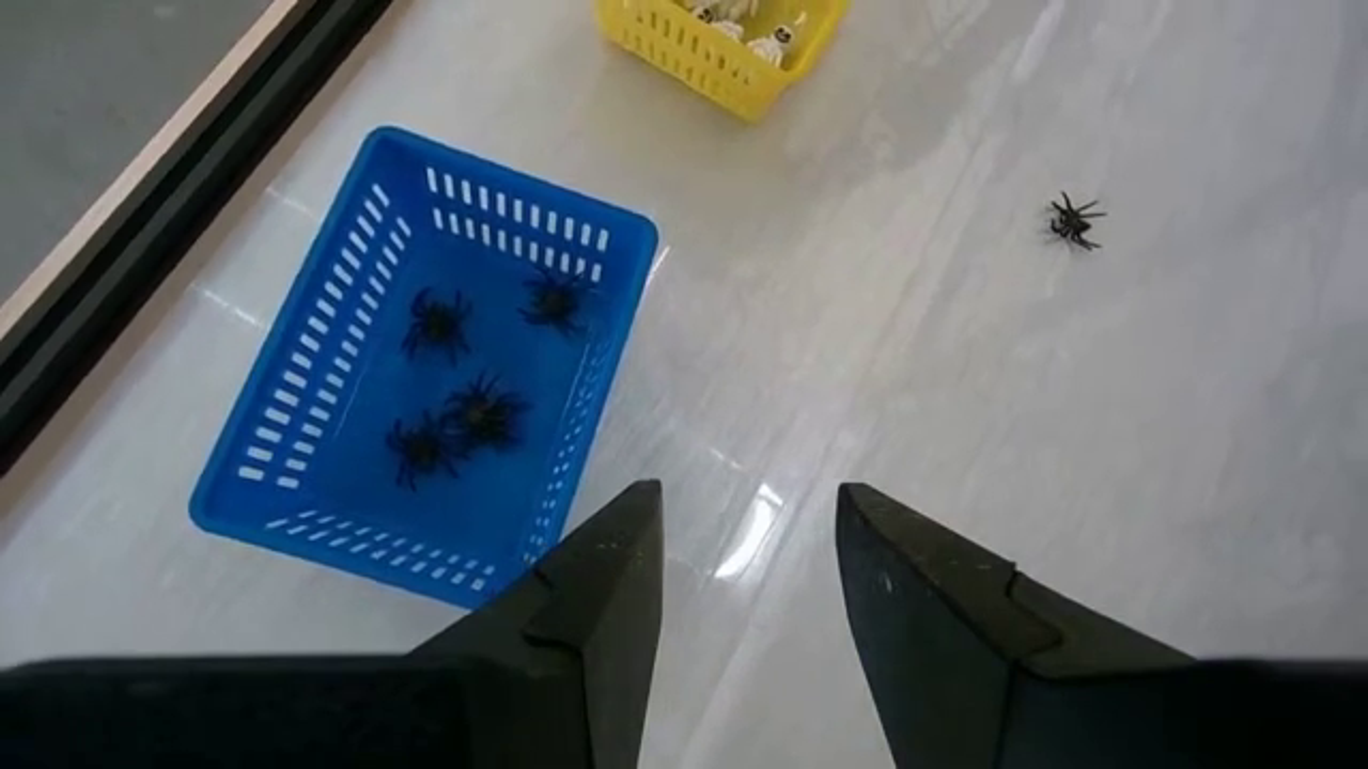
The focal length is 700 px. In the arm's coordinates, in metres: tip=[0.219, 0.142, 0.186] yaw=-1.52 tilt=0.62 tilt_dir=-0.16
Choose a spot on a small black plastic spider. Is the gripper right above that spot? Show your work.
Small black plastic spider: pixel (439, 319)
Going straight down, the gripper lands at: (648, 552)
Gap right in the image ≈ -0.092 m
Gap up in the image ≈ 0.096 m
Image right, in the arm's axes = (cos(yaw), sin(yaw)) = (cos(-1.52), sin(-1.52)) = (0.051, -0.999)
Image up, in the arm's axes = (-sin(yaw), cos(yaw)) = (0.999, 0.051)
Move = gap right × image right + gap up × image up = -0.092 × (0.051, -0.999) + 0.096 × (0.999, 0.051) = (0.091, 0.097) m
New position = tip + move = (0.219, 0.142) + (0.091, 0.097) = (0.310, 0.239) m
Length of the move = √(0.091² + 0.097²) = 0.133 m
Lined up (within 0.02 m)? 0.133 ≥ 0.02, so no
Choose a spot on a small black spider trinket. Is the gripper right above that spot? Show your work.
Small black spider trinket: pixel (558, 295)
Going straight down, the gripper lands at: (648, 552)
Gap right in the image ≈ -0.043 m
Gap up in the image ≈ 0.109 m
Image right, in the arm's axes = (cos(yaw), sin(yaw)) = (cos(-1.52), sin(-1.52)) = (0.051, -0.999)
Image up, in the arm's axes = (-sin(yaw), cos(yaw)) = (0.999, 0.051)
Move = gap right × image right + gap up × image up = -0.043 × (0.051, -0.999) + 0.109 × (0.999, 0.051) = (0.107, 0.049) m
New position = tip + move = (0.219, 0.142) + (0.107, 0.049) = (0.326, 0.191) m
Length of the move = √(0.107² + 0.049²) = 0.118 m
Lined up (within 0.02 m)? 0.118 ≥ 0.02, so no
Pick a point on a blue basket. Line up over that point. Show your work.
Blue basket: pixel (449, 225)
Going straight down, the gripper lands at: (648, 552)
Gap right in the image ≈ -0.088 m
Gap up in the image ≈ 0.134 m
Image right, in the arm's axes = (cos(yaw), sin(yaw)) = (cos(-1.52), sin(-1.52)) = (0.051, -0.999)
Image up, in the arm's axes = (-sin(yaw), cos(yaw)) = (0.999, 0.051)
Move = gap right × image right + gap up × image up = -0.088 × (0.051, -0.999) + 0.134 × (0.999, 0.051) = (0.129, 0.095) m
New position = tip + move = (0.219, 0.142) + (0.129, 0.095) = (0.348, 0.237) m
Length of the move = √(0.129² + 0.095²) = 0.160 m
Lined up to begin with (within 0.02 m)? 0.160 ≥ 0.02, so no
